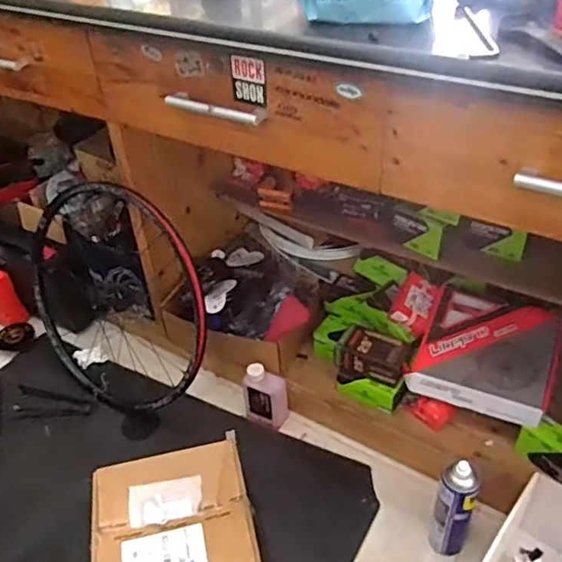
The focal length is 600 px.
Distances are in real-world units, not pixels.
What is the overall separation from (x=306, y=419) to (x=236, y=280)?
355 mm

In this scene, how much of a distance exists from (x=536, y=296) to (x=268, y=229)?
26.25 inches

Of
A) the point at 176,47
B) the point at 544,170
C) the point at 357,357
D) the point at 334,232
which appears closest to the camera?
the point at 544,170

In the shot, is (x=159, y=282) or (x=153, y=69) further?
(x=159, y=282)

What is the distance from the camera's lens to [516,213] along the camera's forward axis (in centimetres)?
80.3

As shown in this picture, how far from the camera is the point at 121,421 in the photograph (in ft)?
4.75

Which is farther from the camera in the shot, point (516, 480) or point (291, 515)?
point (291, 515)

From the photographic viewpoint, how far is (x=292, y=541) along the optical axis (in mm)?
1275

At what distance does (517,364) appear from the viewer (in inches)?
45.97

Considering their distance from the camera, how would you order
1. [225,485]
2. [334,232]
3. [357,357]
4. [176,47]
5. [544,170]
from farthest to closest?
[334,232] → [357,357] → [225,485] → [176,47] → [544,170]

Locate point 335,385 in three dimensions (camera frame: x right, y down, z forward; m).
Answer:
(0.121, 0.234, 1.342)

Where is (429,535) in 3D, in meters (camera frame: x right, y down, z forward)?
(0.289, 0.495, 1.160)

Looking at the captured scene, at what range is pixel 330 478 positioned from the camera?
4.245ft

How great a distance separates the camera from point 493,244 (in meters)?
1.17

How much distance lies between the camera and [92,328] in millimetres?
1582

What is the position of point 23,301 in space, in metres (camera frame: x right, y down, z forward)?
(-0.726, 0.058, 1.685)

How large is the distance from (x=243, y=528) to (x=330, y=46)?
0.79 m

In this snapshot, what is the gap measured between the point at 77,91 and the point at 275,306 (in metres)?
0.58

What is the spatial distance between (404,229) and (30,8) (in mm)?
825

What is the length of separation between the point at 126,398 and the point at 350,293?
608mm

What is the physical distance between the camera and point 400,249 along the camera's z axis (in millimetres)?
1261

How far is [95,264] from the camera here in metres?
1.44

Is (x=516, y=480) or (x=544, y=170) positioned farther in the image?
(x=516, y=480)
